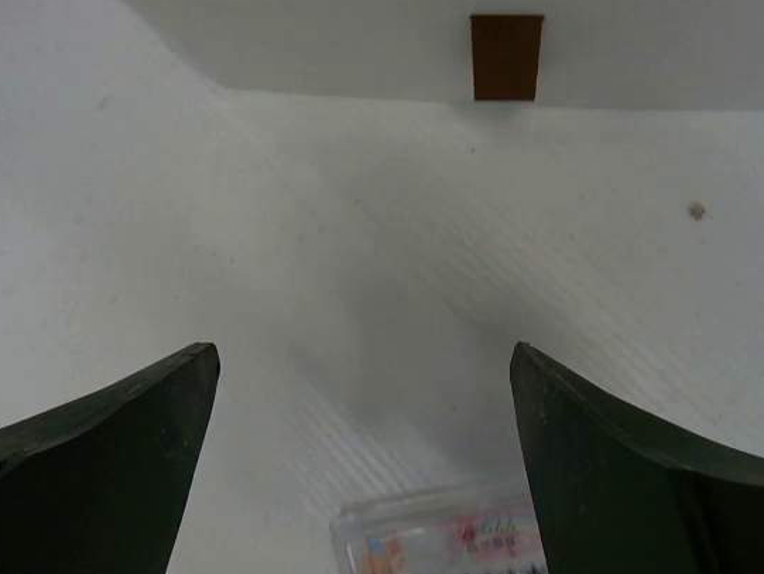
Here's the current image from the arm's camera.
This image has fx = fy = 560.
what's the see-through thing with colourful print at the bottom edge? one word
package
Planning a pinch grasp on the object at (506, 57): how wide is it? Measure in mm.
20
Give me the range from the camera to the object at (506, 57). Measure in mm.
164
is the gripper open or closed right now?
open, fingers spread apart
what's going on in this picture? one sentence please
two dark gripper fingers reach over a scuffed white surface, with a clear plastic package partly in view at the bottom and a white object with a brown square on it at the top.
